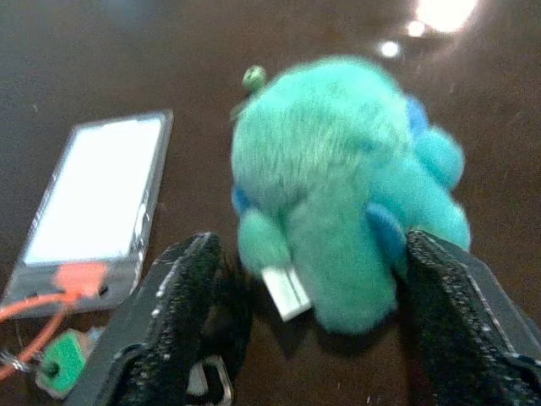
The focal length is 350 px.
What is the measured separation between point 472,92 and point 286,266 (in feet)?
0.40

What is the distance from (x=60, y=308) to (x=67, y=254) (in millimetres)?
26

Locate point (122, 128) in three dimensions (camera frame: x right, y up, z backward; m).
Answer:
(-0.087, 0.042, -0.198)

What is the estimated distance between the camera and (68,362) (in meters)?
0.14

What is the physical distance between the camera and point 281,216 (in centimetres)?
11.4

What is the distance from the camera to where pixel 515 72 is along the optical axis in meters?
0.15

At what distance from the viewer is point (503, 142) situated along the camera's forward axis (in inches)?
5.56

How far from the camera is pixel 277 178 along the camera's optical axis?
108mm

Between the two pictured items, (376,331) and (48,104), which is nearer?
(376,331)

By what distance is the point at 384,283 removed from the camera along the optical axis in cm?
10.4

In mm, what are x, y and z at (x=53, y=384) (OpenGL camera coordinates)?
(-88, -74, -136)

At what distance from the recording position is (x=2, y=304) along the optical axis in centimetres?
16.2

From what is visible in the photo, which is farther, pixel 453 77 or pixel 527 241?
pixel 453 77

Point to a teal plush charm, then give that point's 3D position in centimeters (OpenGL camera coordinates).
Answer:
(338, 178), at (2.0, 0.7, -10.4)

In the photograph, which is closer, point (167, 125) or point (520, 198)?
point (520, 198)

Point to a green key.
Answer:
(59, 364)

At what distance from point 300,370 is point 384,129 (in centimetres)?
8.7

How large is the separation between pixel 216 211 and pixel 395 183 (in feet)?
0.27

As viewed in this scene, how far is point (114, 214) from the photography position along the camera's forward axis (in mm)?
167
